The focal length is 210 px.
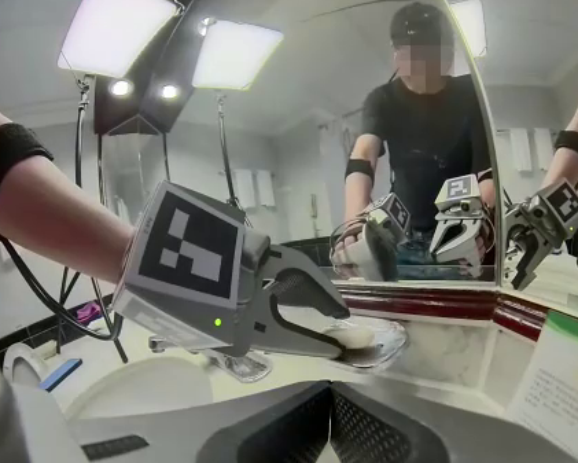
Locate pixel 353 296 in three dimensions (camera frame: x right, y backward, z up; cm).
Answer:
(8.4, -25.3, -8.4)

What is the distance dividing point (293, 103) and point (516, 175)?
6.846 feet

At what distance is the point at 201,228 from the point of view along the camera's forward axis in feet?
0.414

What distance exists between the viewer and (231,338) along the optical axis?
10.9 cm

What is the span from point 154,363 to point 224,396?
276 millimetres

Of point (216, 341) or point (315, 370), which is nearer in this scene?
point (216, 341)

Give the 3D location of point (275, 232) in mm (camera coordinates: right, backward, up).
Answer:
(-142, -2168, -13)

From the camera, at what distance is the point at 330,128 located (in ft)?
6.636

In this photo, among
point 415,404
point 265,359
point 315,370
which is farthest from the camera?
point 265,359

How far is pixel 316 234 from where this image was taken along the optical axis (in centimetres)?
210.4

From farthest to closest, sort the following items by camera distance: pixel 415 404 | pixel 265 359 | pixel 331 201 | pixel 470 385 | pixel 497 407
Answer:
pixel 331 201 > pixel 265 359 > pixel 470 385 > pixel 497 407 > pixel 415 404

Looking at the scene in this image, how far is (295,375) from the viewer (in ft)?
0.902

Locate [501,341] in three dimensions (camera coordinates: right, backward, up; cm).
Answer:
(20.4, -11.5, -9.9)

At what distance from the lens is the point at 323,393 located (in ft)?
0.265

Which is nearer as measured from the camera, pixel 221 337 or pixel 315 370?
pixel 221 337

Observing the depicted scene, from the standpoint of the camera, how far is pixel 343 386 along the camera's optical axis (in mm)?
81

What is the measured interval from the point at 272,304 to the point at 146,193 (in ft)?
5.716

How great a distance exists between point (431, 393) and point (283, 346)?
0.655 feet

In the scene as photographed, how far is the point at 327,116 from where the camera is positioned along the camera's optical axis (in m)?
1.938

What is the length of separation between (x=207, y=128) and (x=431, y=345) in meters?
2.141

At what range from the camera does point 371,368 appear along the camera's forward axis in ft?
0.509

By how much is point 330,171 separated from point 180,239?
2072 mm
